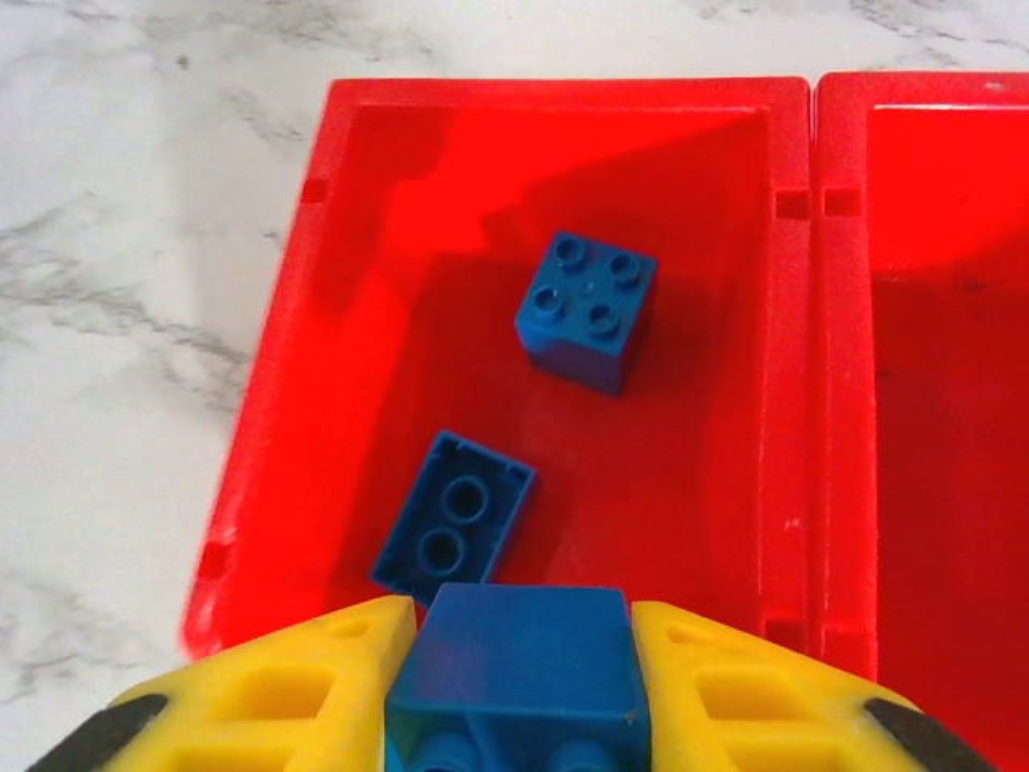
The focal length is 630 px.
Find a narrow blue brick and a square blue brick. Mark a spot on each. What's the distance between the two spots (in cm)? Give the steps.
Narrow blue brick: pixel (455, 515), depth ≈ 18.1 cm
Square blue brick: pixel (587, 314), depth ≈ 17.3 cm
Gap in the image plane ≈ 6.7 cm
Depth gap = 18.1 − 17.3 = 0.8 cm
Distance = √(gap in the image plane² + depth gap²) = √(6.7² + 0.8²) = 6.7 cm
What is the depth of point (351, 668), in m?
0.07
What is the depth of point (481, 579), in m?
0.17
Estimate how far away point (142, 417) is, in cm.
23.7
